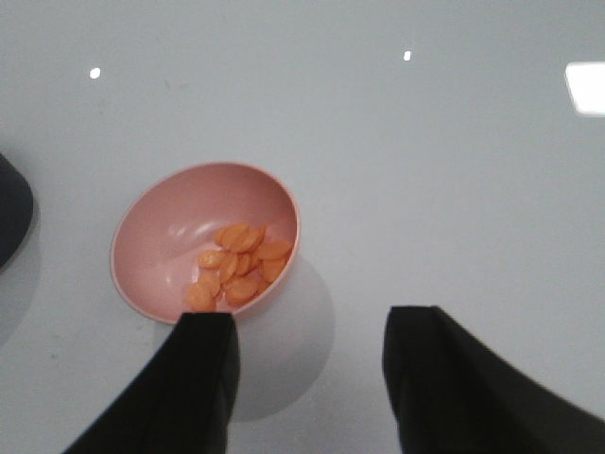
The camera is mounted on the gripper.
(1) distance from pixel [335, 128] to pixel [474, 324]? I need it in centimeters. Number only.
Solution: 21.9
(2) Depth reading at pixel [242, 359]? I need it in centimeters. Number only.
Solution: 32.8
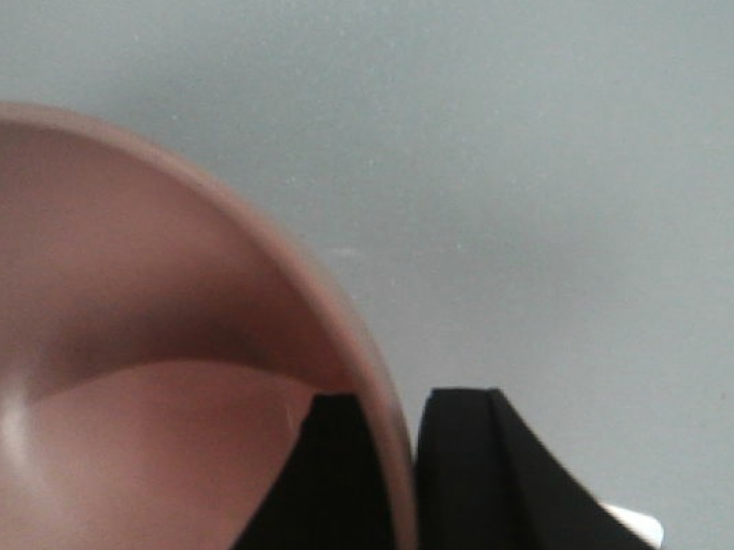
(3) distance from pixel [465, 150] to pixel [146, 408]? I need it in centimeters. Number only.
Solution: 13.6
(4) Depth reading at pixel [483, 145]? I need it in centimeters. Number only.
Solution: 23.6
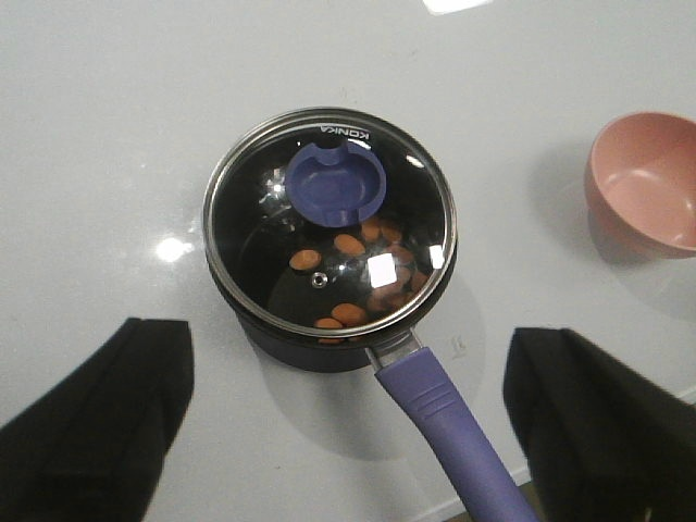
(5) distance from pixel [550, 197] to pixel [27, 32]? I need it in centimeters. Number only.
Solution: 53.9
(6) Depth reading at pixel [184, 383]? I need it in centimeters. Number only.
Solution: 10.1
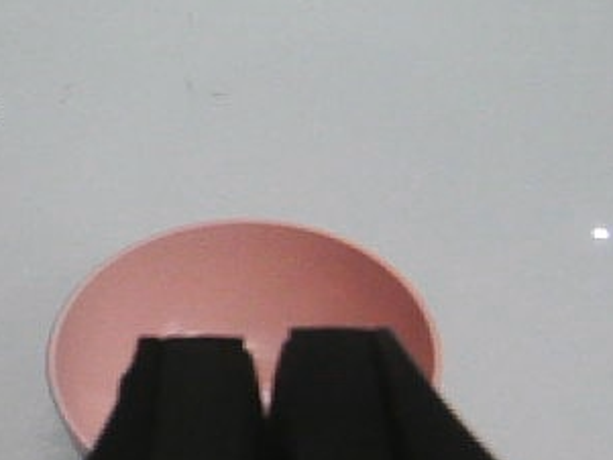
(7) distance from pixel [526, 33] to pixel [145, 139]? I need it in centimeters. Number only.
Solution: 27.6
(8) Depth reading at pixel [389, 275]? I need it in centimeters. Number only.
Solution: 38.5
